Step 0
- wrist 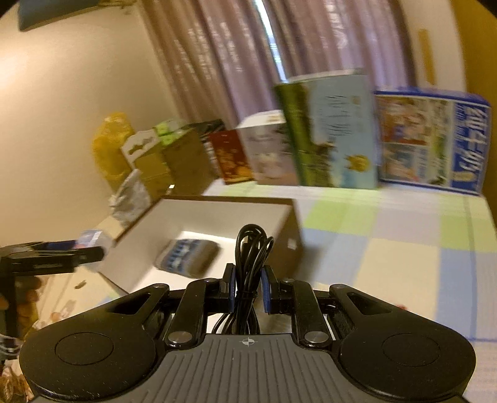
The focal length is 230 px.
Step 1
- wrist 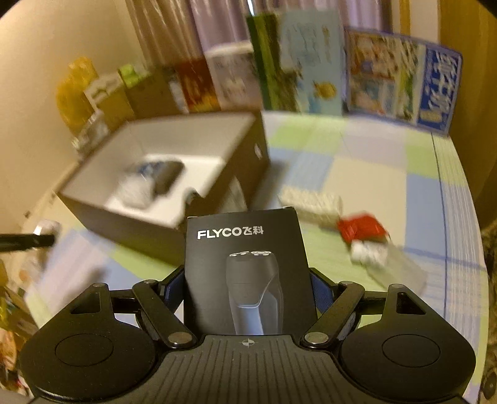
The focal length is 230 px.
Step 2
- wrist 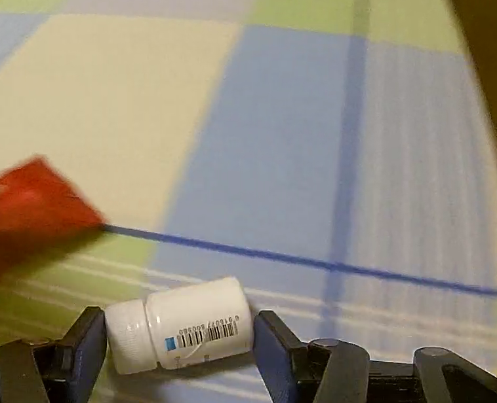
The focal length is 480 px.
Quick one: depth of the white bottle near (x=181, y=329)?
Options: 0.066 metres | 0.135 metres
0.135 metres
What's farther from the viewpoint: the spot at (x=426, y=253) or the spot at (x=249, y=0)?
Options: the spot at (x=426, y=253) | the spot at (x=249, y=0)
the spot at (x=249, y=0)
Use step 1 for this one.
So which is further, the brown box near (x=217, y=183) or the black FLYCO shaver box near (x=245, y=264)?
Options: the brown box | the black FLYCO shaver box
the brown box
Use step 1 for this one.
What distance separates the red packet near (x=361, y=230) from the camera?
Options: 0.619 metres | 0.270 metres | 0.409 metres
0.270 metres
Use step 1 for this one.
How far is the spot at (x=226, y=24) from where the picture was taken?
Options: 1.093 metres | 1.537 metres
1.093 metres
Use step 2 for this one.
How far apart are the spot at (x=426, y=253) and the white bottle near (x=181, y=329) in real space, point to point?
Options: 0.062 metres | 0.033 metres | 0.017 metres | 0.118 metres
0.118 metres
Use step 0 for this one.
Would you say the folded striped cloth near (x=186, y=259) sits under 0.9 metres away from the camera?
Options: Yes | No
Yes
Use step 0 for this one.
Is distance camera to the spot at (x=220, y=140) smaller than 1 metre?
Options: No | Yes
Yes
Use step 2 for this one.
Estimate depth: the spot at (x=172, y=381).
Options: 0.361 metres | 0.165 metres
0.165 metres
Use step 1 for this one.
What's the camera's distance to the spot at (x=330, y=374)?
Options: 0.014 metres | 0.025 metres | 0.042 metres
0.042 metres
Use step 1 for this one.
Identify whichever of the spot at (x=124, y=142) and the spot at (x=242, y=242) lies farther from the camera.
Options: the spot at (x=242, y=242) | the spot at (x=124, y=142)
the spot at (x=124, y=142)
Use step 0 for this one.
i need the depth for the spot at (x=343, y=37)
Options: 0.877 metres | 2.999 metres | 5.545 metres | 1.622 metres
0.877 metres
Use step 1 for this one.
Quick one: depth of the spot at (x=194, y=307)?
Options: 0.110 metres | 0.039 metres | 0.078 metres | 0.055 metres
0.110 metres
